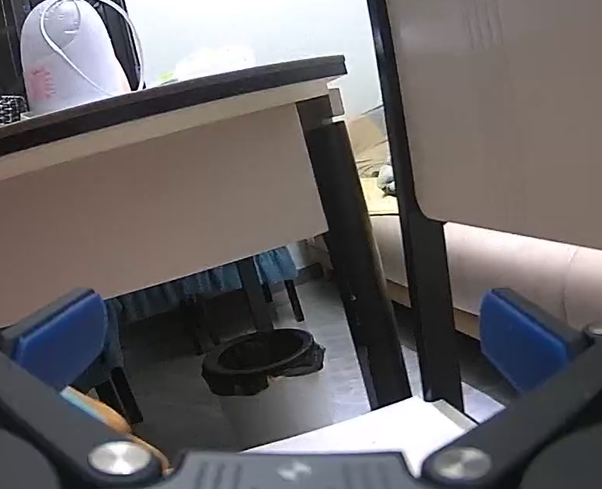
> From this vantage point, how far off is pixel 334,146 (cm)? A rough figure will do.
It's about 64 cm away.
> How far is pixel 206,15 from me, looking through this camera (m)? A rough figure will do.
Its depth is about 2.21 m.
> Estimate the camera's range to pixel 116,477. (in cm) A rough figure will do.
The depth is 6 cm.
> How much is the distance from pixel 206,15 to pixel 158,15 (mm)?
195 mm
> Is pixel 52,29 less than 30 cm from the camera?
no
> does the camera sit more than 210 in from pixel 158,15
no
